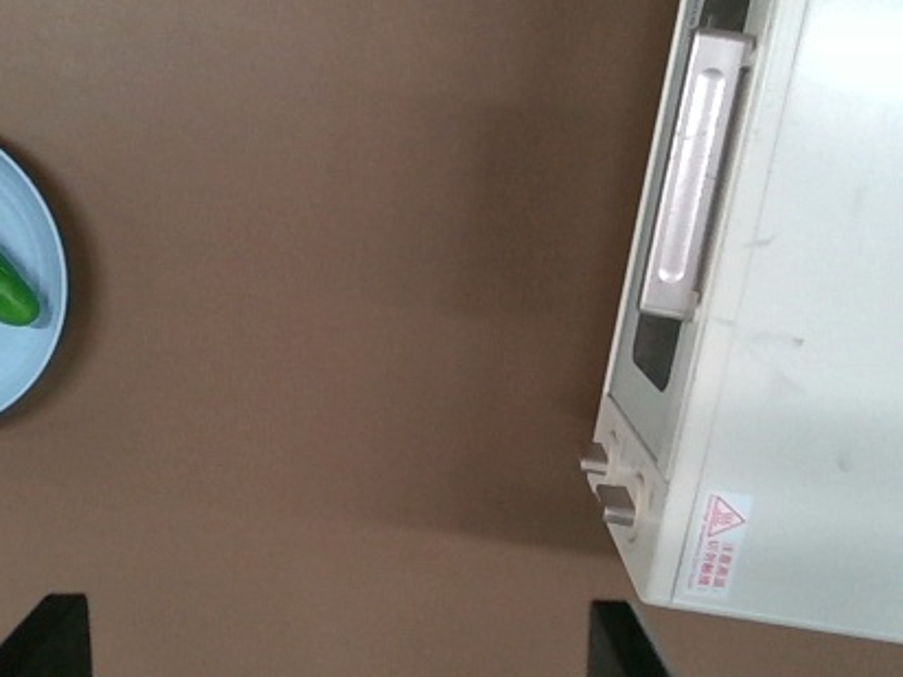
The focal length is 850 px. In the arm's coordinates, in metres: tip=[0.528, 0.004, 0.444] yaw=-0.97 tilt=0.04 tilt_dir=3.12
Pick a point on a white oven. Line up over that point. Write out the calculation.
White oven: pixel (849, 428)
Spot straight below the gripper: (413, 284)
Gap right in the image ~ 0.206 m
Gap up in the image ~ -0.044 m
Image right, in the arm's axes = (cos(yaw), sin(yaw)) = (cos(-0.97), sin(-0.97)) = (0.565, -0.825)
Image up, in the arm's axes = (-sin(yaw), cos(yaw)) = (0.825, 0.565)
Move = gap right * image right + gap up * image up = 0.206 * (0.565, -0.825) + (-0.044) * (0.825, 0.565) = (0.080, -0.195) m
New position = tip + move = (0.528, 0.004) + (0.080, -0.195) = (0.608, -0.191) m
Length of the move = sqrt(0.080**2 + (-0.195)**2) = 0.211 m
Already lined up (within 0.02 m)? 0.211 >= 0.02, so no
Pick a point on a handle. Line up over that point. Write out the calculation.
Handle: pixel (717, 51)
Spot straight below the gripper: (413, 284)
Gap right in the image ~ 0.144 m
Gap up in the image ~ 0.129 m
Image right, in the arm's axes = (cos(yaw), sin(yaw)) = (cos(-0.97), sin(-0.97)) = (0.565, -0.825)
Image up, in the arm's axes = (-sin(yaw), cos(yaw)) = (0.825, 0.565)
Move = gap right * image right + gap up * image up = 0.144 * (0.565, -0.825) + 0.129 * (0.825, 0.565) = (0.188, -0.046) m
New position = tip + move = (0.528, 0.004) + (0.188, -0.046) = (0.716, -0.042) m
Length of the move = sqrt(0.188**2 + (-0.046)**2) = 0.194 m
Already lined up (within 0.02 m)? 0.194 >= 0.02, so no
